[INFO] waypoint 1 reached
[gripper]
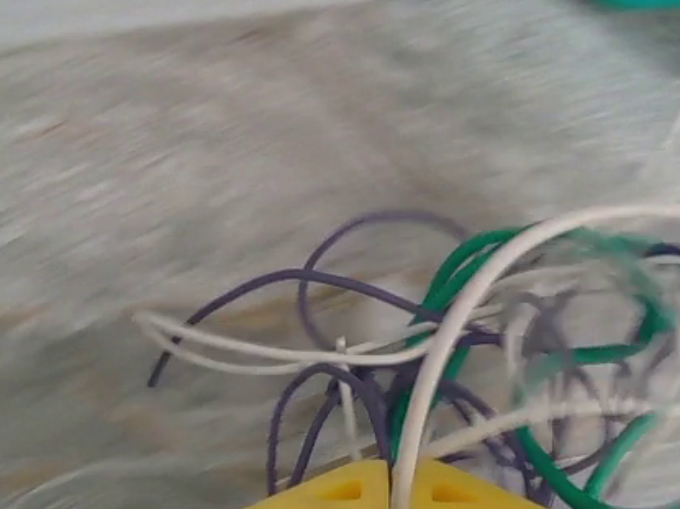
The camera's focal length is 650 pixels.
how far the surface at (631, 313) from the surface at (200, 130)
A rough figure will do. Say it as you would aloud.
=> Thirteen centimetres.
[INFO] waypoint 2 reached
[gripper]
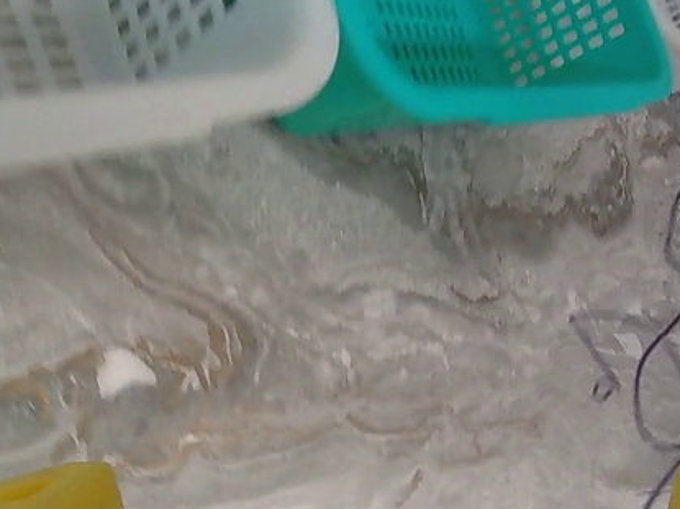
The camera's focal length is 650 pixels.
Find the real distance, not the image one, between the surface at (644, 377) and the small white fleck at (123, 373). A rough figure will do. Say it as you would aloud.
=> Thirty-seven centimetres.
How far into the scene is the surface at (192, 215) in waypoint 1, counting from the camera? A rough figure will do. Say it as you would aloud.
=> Seventeen centimetres.
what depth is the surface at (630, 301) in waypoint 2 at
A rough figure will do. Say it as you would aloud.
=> Forty-seven centimetres.
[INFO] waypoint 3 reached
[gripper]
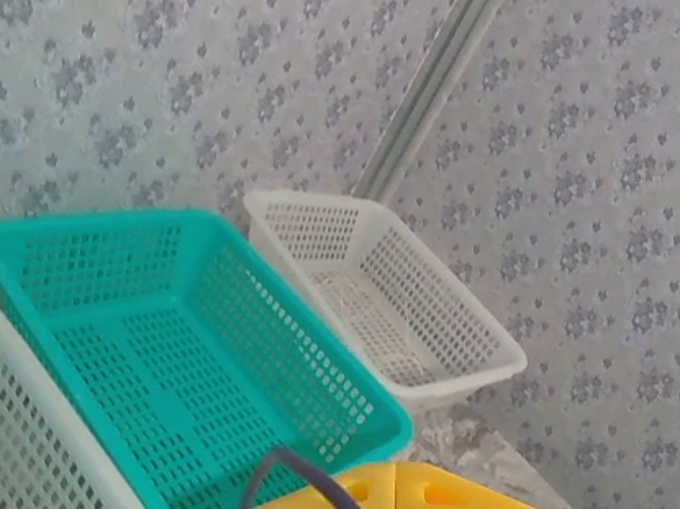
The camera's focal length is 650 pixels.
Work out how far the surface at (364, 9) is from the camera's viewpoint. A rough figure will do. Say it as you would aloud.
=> Seventy-four centimetres.
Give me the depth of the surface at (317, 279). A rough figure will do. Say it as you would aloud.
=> Ninety-one centimetres.
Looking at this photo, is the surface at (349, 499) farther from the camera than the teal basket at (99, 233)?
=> No.
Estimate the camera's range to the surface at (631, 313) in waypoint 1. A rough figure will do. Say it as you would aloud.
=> Eighteen centimetres.
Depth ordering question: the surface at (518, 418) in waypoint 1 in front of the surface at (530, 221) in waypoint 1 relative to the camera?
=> Yes.
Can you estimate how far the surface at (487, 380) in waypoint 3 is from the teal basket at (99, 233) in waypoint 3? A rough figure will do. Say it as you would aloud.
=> Forty-three centimetres.
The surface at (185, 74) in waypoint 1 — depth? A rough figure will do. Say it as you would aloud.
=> Eighteen centimetres.
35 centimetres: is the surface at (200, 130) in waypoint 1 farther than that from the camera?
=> No.
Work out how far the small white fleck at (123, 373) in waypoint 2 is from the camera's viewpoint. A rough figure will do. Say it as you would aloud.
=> Twenty-five centimetres.
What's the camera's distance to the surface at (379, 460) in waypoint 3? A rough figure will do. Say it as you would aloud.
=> Fifty-four centimetres.
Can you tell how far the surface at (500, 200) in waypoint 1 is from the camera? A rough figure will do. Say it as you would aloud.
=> Nineteen centimetres.
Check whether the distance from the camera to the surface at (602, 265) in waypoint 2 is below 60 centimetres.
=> Yes.
